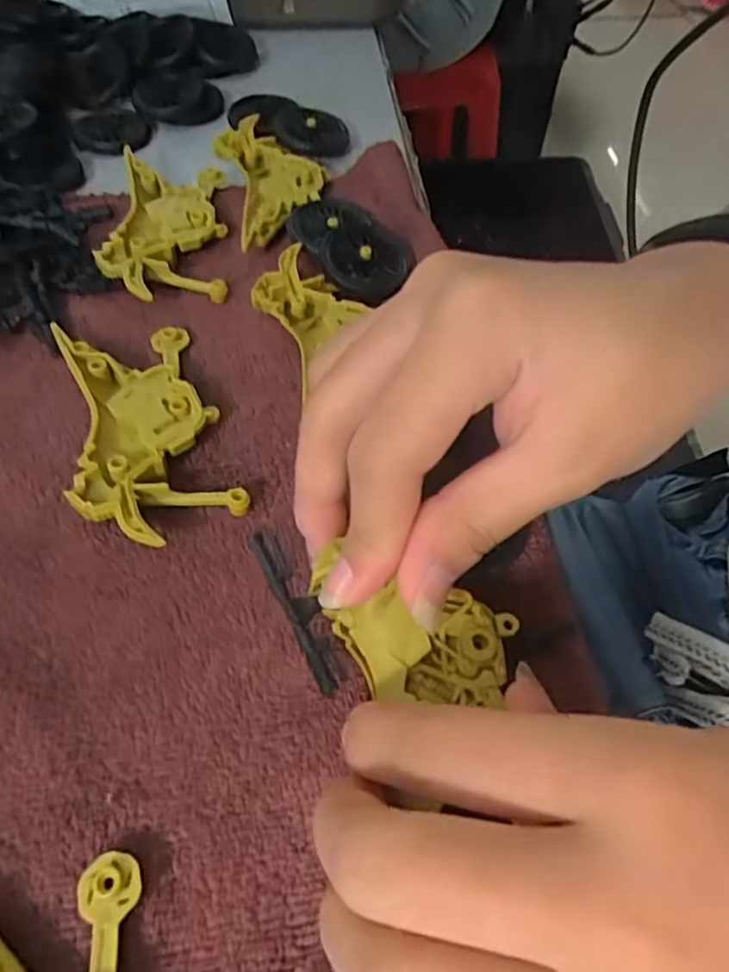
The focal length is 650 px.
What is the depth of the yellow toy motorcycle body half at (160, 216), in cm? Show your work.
Opposite edges: (130, 150), (131, 294)
True size ~ 6.3 cm
Apparent size = sqrt((131 - 130)**2 + (294 - 150)**2) = 144 px
Distance from the camera = focal length * true size / apparent size = 650 * 6.3 / 144 = 28.4 cm
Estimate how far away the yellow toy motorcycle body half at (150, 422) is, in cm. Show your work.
Opposite edges: (158, 330), (158, 549)
True size ~ 7.5 cm
Apparent size = 549 - 330 = 219 px
Distance from the camera = focal length * true size / apparent size = 650 * 7.5 / 219 = 22.3 cm
